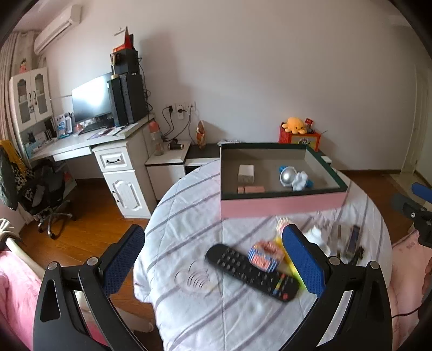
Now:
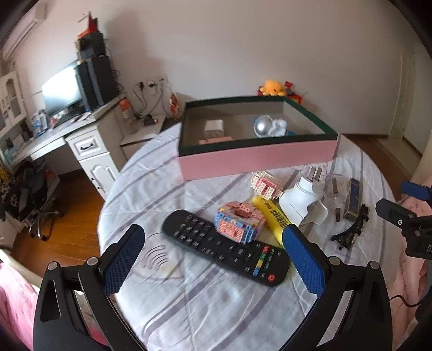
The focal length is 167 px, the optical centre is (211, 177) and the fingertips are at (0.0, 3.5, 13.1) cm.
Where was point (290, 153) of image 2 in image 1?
[308, 202]
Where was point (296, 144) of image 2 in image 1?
[313, 196]
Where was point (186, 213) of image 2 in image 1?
[225, 247]
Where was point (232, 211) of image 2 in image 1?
[262, 248]
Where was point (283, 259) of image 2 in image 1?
[294, 284]
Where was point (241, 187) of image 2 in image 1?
[267, 228]
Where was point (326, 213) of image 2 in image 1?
[329, 252]
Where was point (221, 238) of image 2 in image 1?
[252, 266]
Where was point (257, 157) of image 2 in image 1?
[282, 205]
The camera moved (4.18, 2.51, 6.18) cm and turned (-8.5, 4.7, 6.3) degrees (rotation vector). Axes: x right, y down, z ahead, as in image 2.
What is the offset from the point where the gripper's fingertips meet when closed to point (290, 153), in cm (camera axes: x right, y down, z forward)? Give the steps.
Match in image 1: (308, 202)
Lens distortion: too large to triangulate
Depth: about 24.3 cm
Right of the camera: about 12.6 cm
Down from the camera: about -3.8 cm
Offset = (right, down, depth) - fingertips = (12.6, -3.8, 24.3) - (0.0, 3.5, 13.1) = (12.6, -7.3, 11.2) cm
Between the fingers? no
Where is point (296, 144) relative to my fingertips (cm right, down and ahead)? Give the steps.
Match in image 1: (313, 196)
Lens distortion: too large to triangulate
Depth: about 23.1 cm
Right of the camera: about 13.0 cm
Down from the camera: about -5.1 cm
Offset = (right, down, depth) - fingertips = (13.0, -5.1, 23.1) - (0.0, 3.5, 13.1) = (13.0, -8.6, 10.0) cm
Between the fingers? no
